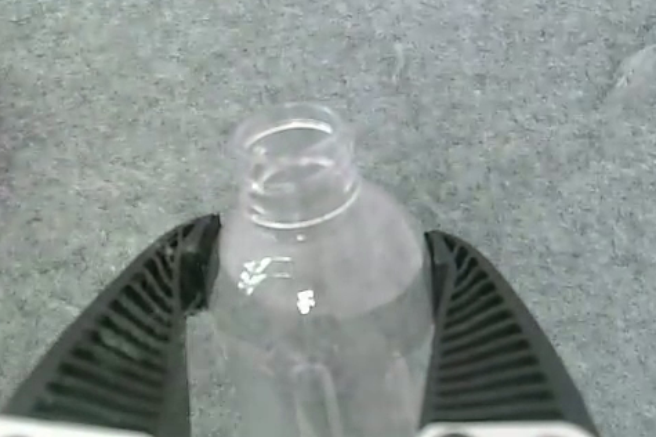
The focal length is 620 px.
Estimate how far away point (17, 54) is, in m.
0.358
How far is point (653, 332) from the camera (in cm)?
29.1
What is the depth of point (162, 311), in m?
0.104
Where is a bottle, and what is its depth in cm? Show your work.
Position in the image: (321, 302)
Edge pixels: (214, 285), (428, 285)
Size in pixels = 428 - 214 = 214 px
Actual size ≈ 4.3 cm
Distance = focal length * actual size / size in pixels = 620 * 4.3 / 214 = 12.5 cm
